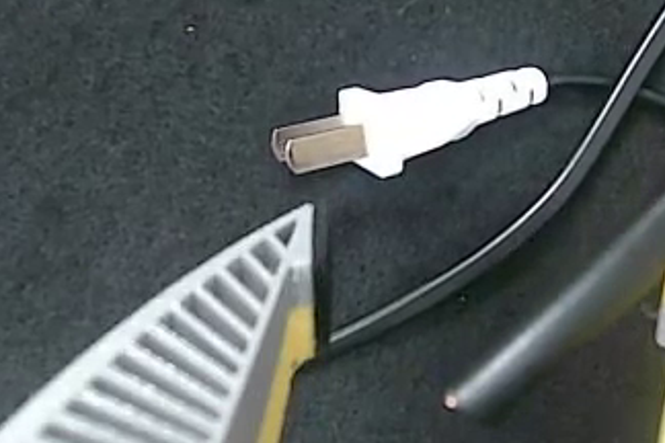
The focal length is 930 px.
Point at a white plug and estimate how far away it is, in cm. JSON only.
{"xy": [378, 132], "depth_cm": 16.7}
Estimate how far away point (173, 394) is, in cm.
9.1
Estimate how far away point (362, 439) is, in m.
0.171
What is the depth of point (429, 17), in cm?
18.8
